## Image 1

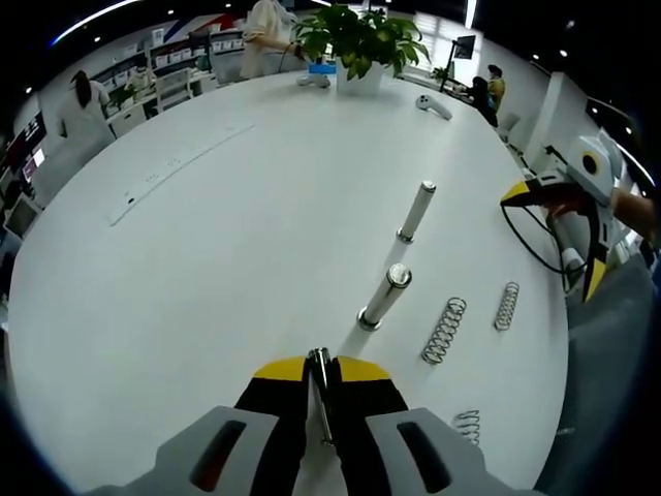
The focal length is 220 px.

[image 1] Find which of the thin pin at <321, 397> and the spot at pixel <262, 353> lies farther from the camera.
spot at pixel <262, 353>

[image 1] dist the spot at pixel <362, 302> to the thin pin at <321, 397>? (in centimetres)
7.1

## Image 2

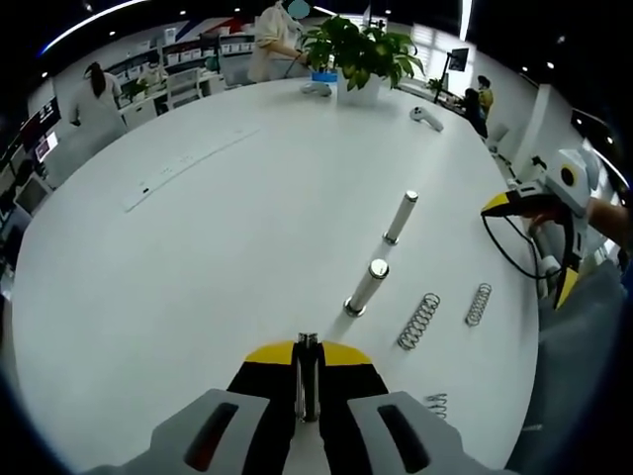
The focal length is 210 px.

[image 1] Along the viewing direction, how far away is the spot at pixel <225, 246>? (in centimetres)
16.8

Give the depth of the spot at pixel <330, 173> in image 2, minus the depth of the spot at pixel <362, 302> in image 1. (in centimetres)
12.4

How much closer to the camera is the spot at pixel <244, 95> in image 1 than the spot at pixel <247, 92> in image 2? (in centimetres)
16.3

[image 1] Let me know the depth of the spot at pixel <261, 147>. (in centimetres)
27.5

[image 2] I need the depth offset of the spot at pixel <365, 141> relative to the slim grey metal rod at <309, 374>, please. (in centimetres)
26.0

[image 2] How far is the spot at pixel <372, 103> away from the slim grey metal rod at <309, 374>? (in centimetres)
76.7

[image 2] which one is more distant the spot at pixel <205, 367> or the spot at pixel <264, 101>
spot at pixel <264, 101>

